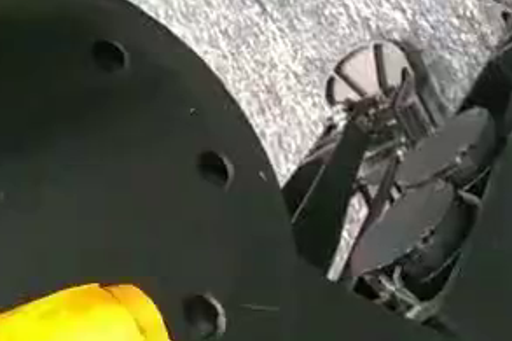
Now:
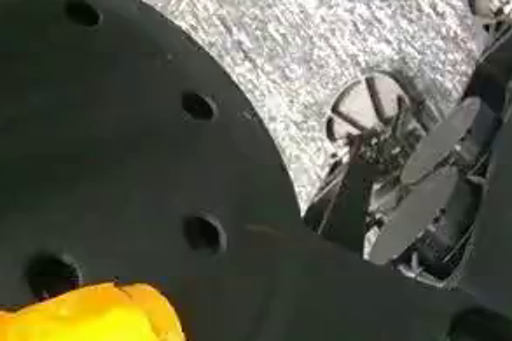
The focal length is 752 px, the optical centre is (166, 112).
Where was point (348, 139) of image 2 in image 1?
[347, 104]
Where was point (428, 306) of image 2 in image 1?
out of view
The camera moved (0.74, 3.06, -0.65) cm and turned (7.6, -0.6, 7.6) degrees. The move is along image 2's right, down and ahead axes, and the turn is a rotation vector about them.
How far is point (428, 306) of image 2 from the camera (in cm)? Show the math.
Match in image 1: out of view, so can't triangulate
Depth by eye ≈ 21.8 cm
